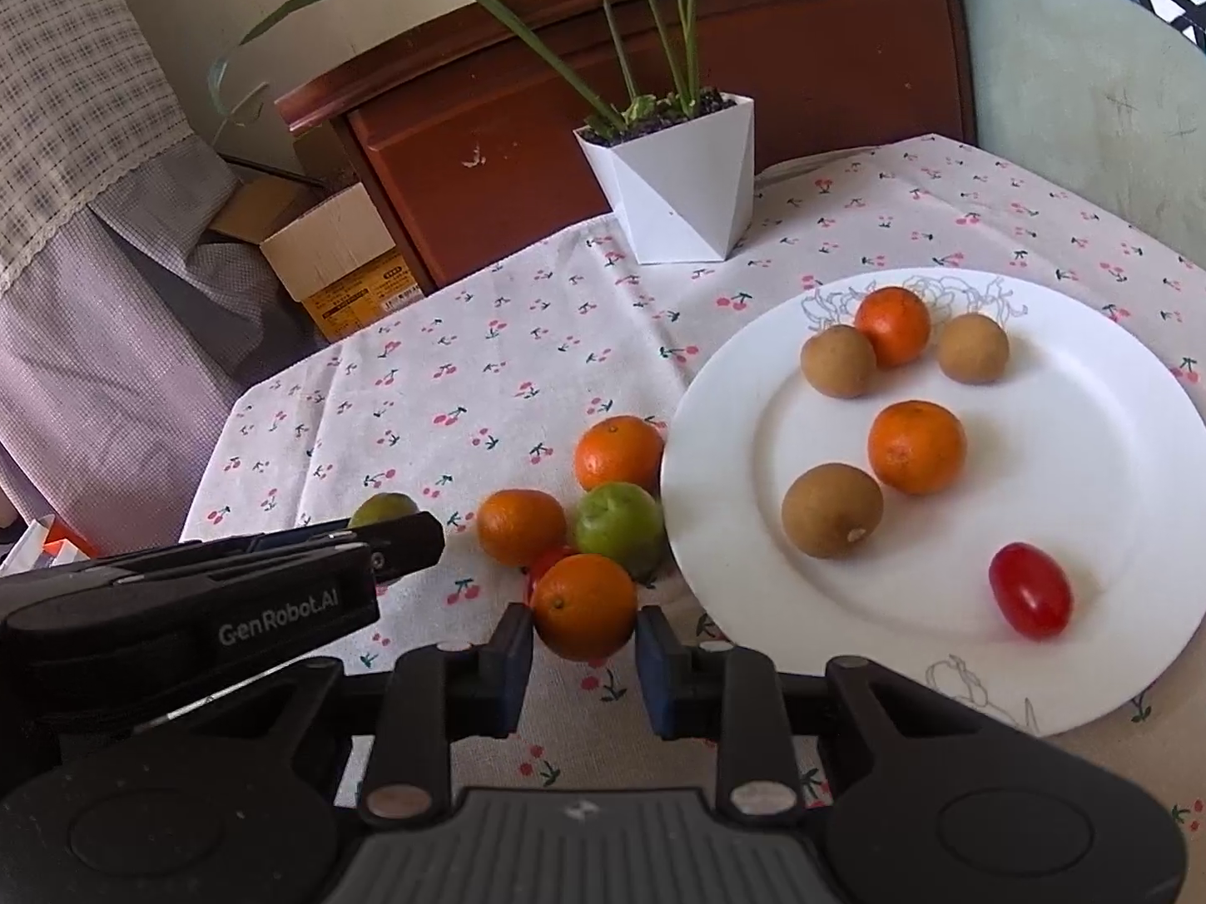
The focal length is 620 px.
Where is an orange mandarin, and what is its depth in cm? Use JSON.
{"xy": [585, 605], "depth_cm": 13.4}
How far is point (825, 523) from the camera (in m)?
0.162
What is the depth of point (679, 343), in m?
0.275
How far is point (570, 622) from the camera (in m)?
0.134
